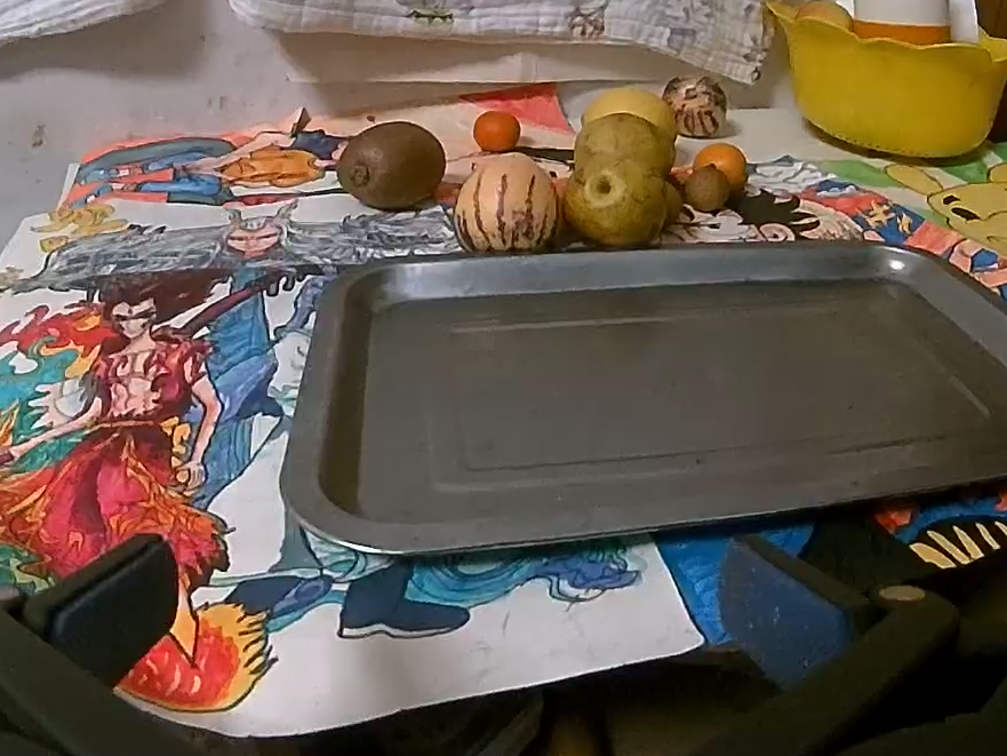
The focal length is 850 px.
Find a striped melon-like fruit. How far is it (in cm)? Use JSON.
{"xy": [504, 214], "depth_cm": 39.4}
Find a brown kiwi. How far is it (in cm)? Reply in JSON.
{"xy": [390, 164], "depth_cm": 47.2}
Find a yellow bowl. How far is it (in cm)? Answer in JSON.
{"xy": [893, 89], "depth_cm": 53.0}
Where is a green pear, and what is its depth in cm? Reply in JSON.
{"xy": [614, 204], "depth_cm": 39.0}
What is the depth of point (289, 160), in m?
0.582
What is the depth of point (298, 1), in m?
0.534
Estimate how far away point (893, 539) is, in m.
0.226
